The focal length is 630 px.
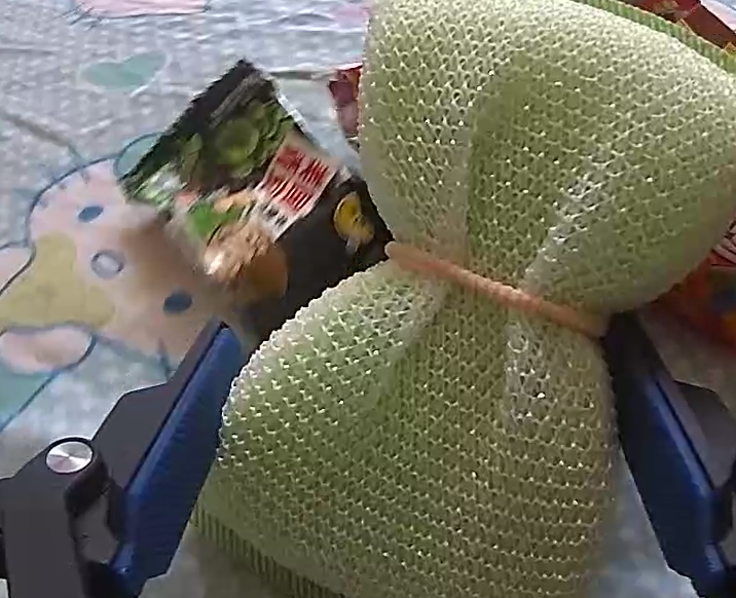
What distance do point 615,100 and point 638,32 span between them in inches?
0.65

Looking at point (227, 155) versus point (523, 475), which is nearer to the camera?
point (523, 475)

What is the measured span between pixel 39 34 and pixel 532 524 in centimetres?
24.1

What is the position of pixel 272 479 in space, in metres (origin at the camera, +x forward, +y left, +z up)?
(0.105, 0.016, -0.031)

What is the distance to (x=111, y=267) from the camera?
0.532 feet

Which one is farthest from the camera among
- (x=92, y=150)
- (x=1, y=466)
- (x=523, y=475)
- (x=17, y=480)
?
(x=92, y=150)

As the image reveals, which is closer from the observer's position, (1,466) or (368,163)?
(368,163)

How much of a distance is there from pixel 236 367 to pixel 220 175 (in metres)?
0.065

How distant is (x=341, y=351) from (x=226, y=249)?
0.184ft

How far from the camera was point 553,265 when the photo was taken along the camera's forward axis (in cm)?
9.5

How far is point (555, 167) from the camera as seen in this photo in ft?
0.314

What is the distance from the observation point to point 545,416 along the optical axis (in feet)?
0.311

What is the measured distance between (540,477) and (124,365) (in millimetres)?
102

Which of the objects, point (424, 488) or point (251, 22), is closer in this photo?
point (424, 488)

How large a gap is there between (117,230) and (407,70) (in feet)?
0.337

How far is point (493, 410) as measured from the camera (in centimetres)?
9.6

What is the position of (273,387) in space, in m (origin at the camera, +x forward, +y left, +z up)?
(0.105, 0.016, -0.015)

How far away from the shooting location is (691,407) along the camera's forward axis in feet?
0.282

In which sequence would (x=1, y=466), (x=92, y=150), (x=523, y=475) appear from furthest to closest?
(x=92, y=150) > (x=1, y=466) > (x=523, y=475)

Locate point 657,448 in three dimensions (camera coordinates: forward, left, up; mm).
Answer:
(86, -42, -24)

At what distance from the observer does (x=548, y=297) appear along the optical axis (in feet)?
0.317

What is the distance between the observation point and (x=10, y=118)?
0.628 ft

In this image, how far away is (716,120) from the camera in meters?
0.090
